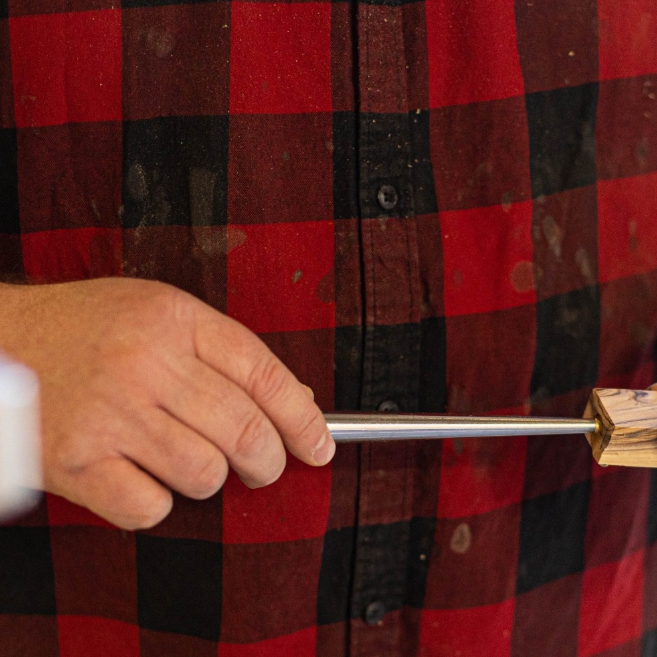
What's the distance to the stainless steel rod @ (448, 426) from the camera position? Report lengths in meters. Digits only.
0.899
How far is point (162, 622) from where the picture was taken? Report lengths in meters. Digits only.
1.000
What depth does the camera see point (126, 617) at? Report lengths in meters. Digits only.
1.006
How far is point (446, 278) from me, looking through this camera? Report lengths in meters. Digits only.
0.982
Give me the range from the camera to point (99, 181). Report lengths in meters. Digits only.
0.940
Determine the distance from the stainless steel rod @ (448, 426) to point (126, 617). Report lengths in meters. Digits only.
0.219
